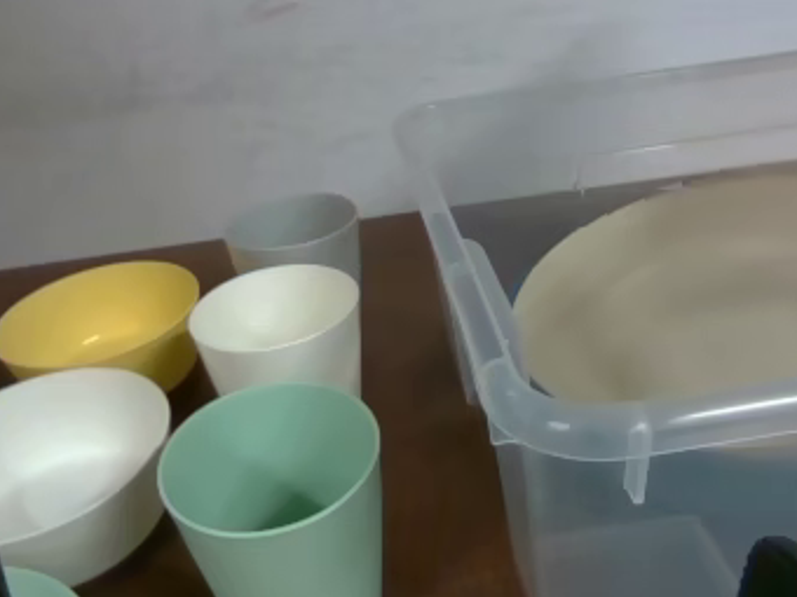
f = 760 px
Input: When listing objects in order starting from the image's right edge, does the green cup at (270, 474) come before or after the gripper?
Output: after
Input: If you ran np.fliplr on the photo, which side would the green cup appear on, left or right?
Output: right
